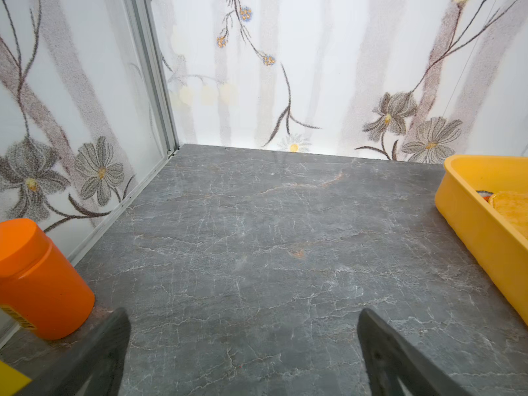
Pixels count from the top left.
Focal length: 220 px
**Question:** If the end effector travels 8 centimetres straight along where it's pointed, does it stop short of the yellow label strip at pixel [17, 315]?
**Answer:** No

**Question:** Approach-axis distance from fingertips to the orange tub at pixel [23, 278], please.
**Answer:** 6.5 centimetres from the fingertips.

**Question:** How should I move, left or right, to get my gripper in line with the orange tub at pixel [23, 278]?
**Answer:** Pretty sure it's left.

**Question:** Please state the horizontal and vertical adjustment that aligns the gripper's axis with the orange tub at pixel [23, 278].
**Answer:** Aligning the claw with the orange tub at pixel [23, 278] in the gripper's frame takes 17.5 centimetres to the left and 4.5 centimetres down.

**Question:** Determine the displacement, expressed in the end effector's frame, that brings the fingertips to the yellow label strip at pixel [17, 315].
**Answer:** The fingertips will meet the yellow label strip at pixel [17, 315] after a gripper-frame move of 19.2 centimetres to the left, 8.0 centimetres down and 6.1 centimetres forward.

